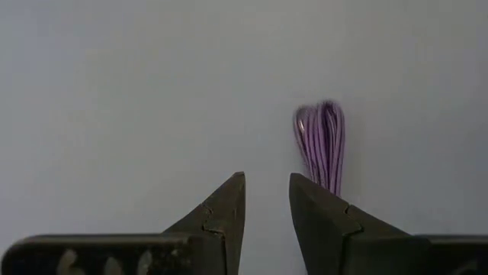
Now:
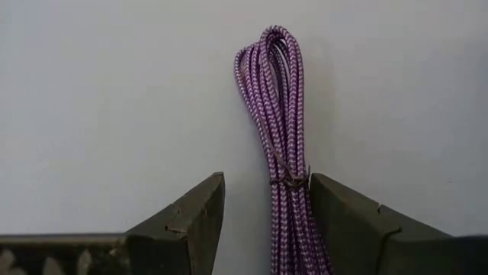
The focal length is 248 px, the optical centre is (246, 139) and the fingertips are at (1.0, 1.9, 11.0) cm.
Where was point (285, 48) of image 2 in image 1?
[335, 116]
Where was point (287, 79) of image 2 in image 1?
[332, 136]
